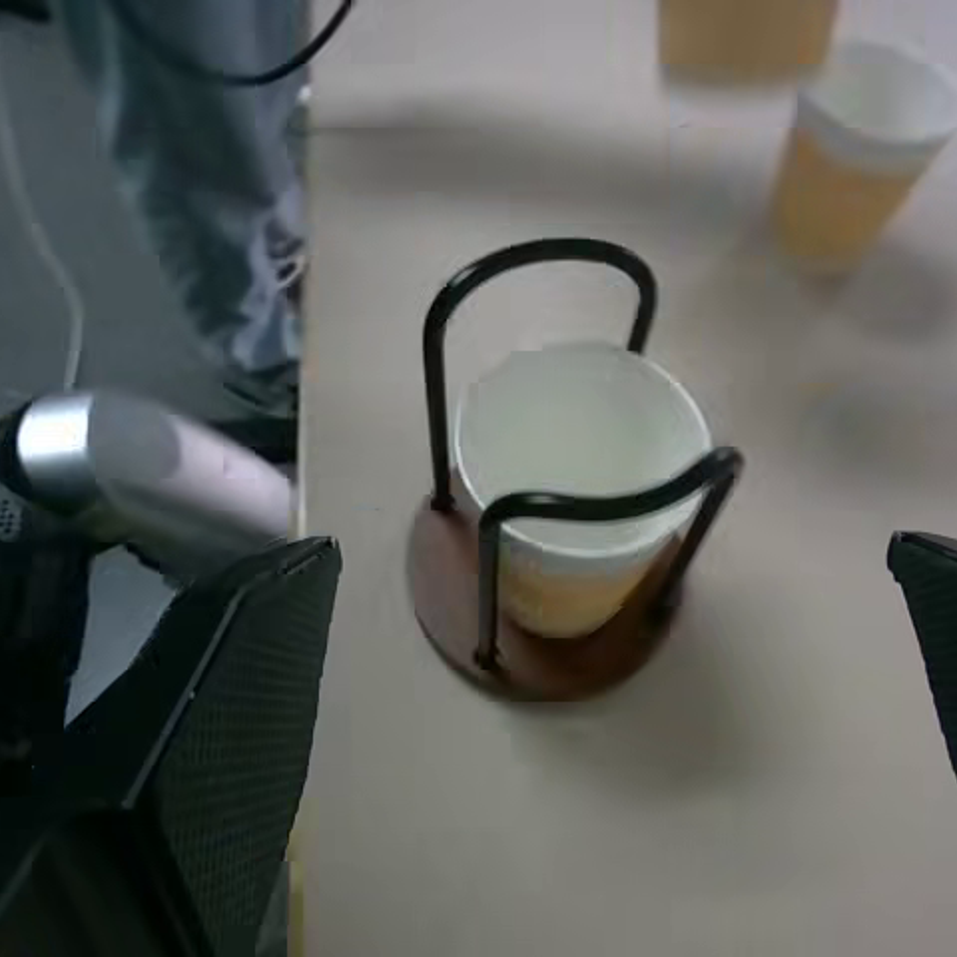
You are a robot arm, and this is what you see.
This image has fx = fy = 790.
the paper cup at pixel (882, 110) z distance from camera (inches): 14.8
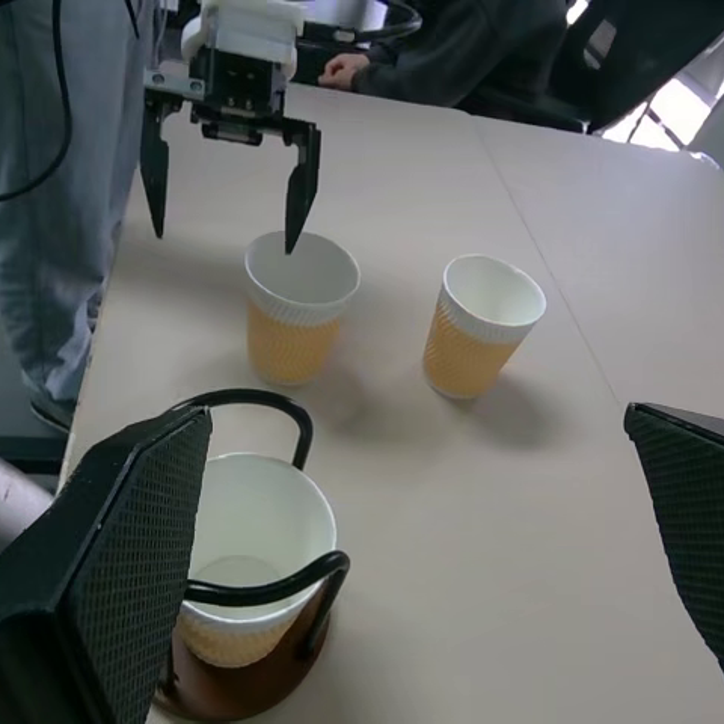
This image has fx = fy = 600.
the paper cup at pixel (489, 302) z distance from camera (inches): 17.2
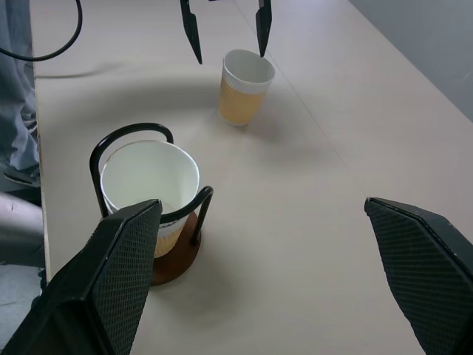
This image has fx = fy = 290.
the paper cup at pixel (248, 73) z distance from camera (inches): 16.9
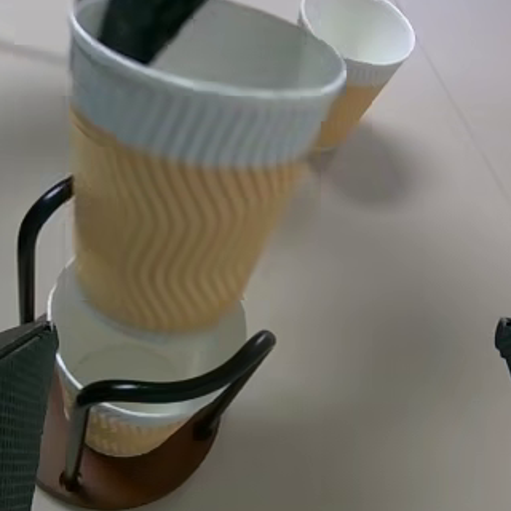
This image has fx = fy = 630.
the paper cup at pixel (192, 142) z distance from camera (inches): 5.5
